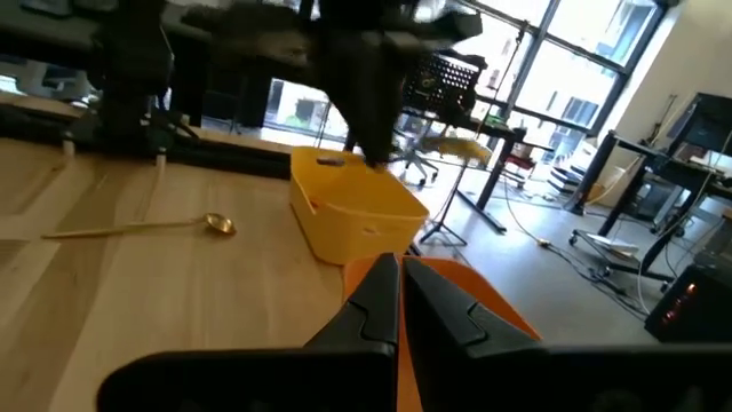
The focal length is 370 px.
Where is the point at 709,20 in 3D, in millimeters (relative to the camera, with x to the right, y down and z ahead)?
(3817, -2104, 4163)

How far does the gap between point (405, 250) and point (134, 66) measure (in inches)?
16.20

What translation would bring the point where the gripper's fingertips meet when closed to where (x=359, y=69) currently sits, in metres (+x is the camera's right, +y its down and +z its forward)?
(-0.018, -0.099, 0.110)

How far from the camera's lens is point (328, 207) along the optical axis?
0.397 metres

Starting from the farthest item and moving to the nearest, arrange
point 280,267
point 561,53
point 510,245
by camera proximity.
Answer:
point 561,53, point 510,245, point 280,267

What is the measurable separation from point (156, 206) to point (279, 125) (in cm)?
322.6

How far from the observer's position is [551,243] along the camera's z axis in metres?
3.197

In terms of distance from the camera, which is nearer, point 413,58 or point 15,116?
point 413,58

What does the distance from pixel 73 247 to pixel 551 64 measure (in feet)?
15.551

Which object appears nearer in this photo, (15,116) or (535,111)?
(15,116)

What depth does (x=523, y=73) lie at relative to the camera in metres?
4.080

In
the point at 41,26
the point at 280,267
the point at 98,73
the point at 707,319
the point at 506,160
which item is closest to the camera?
the point at 280,267

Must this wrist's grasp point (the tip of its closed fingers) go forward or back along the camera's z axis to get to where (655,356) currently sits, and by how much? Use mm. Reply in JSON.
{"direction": "back", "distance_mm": 74}

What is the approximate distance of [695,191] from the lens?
2551mm

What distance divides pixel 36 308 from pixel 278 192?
0.328 metres

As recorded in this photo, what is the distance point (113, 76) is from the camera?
18.11 inches

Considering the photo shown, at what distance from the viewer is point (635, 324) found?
2.349m

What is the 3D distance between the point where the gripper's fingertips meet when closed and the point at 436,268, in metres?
0.254

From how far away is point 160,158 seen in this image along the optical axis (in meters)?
0.520

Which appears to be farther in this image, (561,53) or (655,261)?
(561,53)

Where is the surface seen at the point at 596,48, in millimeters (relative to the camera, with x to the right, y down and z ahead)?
(2584, -1815, 4235)

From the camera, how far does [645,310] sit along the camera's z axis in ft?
8.369

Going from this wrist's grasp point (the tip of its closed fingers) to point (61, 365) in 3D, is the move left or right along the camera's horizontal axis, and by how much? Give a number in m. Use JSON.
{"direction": "left", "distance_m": 0.216}

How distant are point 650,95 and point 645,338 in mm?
3541

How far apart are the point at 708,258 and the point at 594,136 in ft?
9.025

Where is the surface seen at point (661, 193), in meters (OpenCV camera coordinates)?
(3.121, -0.124, 3.956)

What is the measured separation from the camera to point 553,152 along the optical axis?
466.0 centimetres
